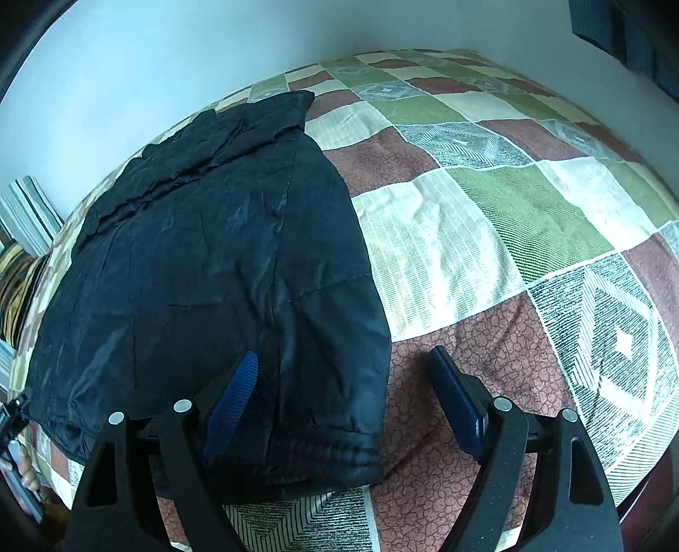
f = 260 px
the point at (392, 410) depth from viewpoint: 100 millimetres.
the point at (316, 296) to the point at (136, 280) straight line: 155 millimetres.
the point at (316, 296) camera range: 117 millimetres.
